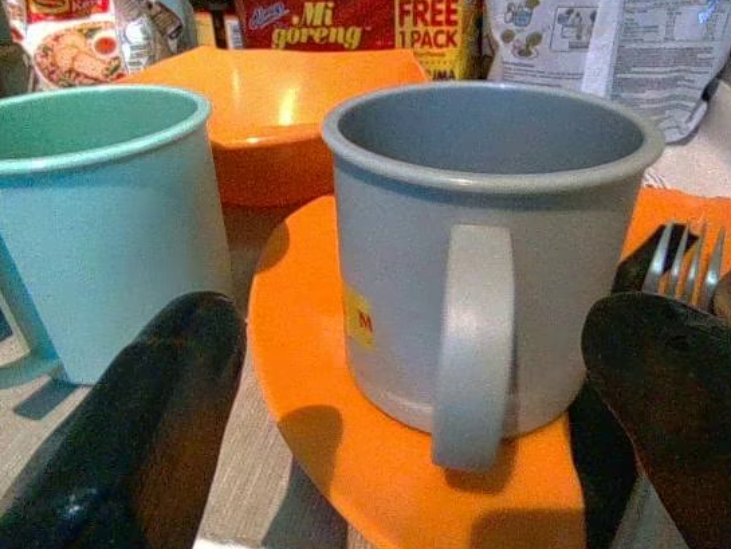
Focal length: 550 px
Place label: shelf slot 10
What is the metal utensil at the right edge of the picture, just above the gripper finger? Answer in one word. Fork
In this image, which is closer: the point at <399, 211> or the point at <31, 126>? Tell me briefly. I'd say the point at <399, 211>.
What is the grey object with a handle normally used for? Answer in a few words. Holding drinks
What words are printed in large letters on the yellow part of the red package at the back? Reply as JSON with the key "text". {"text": "FREE 1 PACK"}
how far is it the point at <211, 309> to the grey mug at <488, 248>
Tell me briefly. 5.3 centimeters
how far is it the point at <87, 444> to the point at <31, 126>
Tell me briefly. 17.3 centimeters
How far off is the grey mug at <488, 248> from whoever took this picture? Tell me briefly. Close to 10.6 centimeters.
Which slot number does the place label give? The label gives slot number 10.
